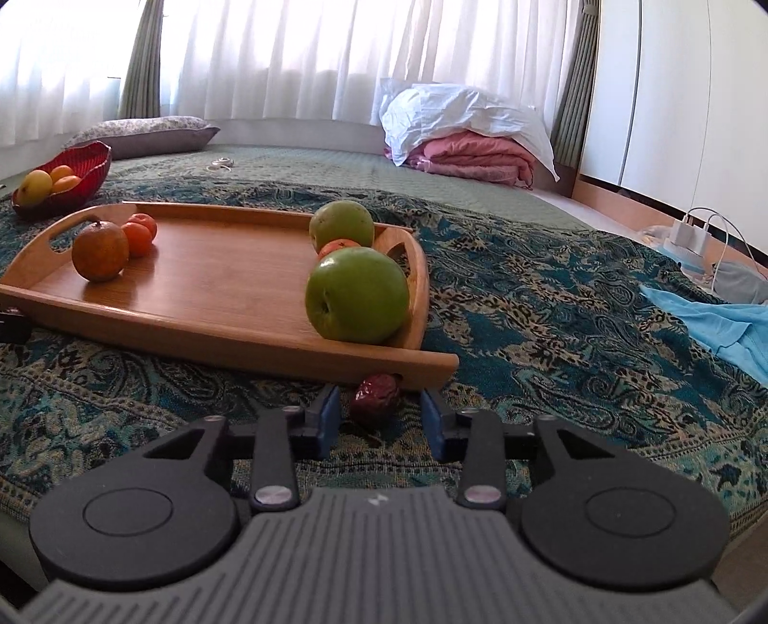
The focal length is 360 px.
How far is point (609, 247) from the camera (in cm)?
63.5
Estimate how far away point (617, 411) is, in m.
0.187
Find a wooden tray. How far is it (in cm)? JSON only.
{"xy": [217, 295], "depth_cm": 24.0}
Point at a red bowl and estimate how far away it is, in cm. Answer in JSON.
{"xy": [89, 161], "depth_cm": 47.6}
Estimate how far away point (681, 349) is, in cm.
25.5
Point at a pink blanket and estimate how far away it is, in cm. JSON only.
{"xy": [462, 154], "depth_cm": 126.8}
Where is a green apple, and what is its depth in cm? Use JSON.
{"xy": [355, 297], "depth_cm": 18.2}
